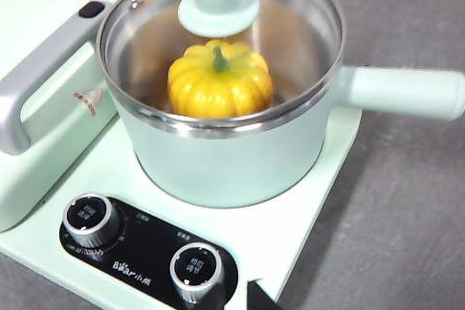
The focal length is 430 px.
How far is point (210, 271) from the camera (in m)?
0.27
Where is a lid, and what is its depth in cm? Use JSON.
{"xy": [221, 9], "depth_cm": 25.1}
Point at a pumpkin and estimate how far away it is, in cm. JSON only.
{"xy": [218, 79], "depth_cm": 30.9}
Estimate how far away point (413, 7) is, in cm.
50.6
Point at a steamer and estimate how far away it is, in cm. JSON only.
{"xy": [226, 157], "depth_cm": 26.0}
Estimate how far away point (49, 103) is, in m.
0.32
